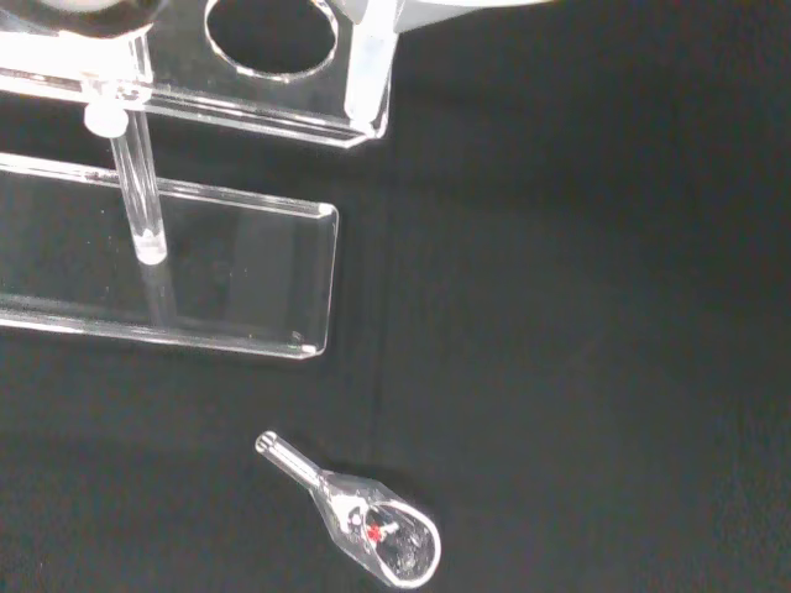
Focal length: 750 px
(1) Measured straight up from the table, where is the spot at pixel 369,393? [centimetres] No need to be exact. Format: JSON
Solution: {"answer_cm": 0}
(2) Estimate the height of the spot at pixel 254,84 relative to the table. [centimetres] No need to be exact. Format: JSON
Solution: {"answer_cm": 19}
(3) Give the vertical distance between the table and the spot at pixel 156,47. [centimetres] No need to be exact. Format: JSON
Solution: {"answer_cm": 19}
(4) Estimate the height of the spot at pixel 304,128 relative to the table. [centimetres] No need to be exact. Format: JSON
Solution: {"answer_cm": 18}
